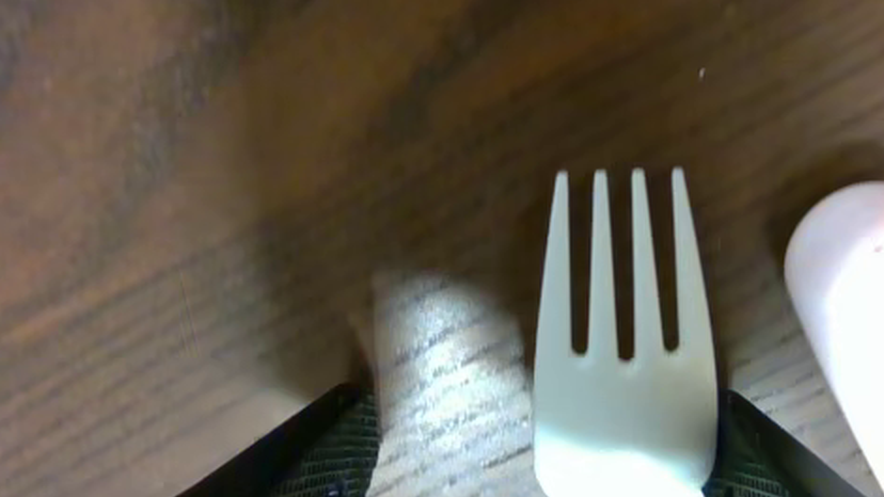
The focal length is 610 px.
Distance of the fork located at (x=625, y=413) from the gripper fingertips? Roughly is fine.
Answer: roughly 2 cm
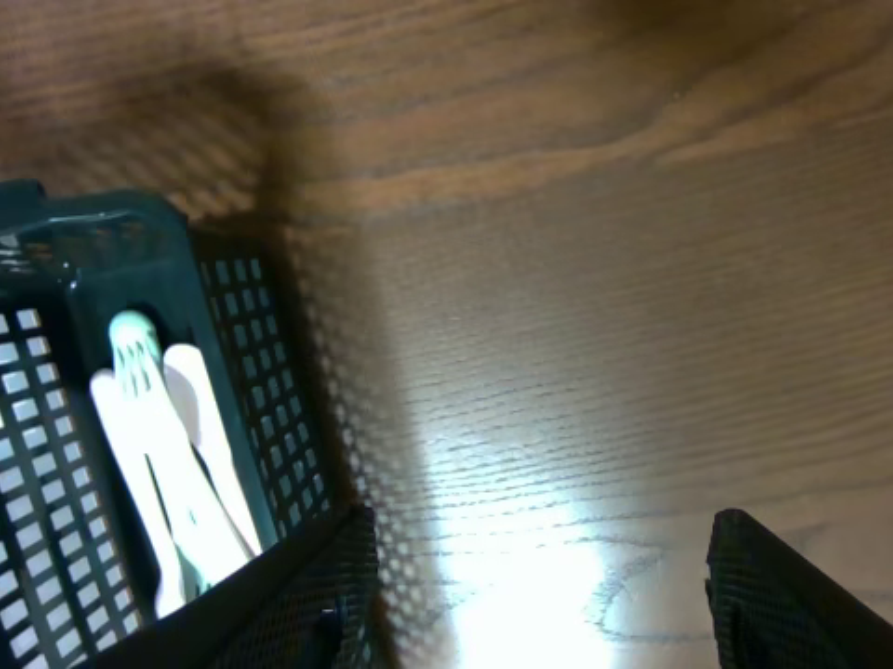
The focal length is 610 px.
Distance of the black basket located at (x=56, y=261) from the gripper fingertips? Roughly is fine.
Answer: roughly 25 cm
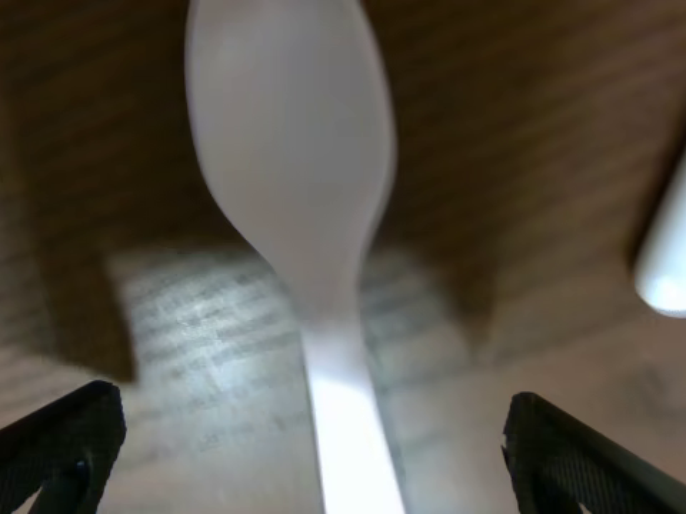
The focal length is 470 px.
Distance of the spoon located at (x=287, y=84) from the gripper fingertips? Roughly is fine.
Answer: roughly 7 cm
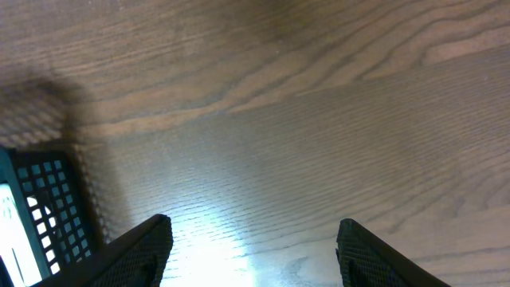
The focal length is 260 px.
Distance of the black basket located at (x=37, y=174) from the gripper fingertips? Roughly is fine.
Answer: roughly 23 cm
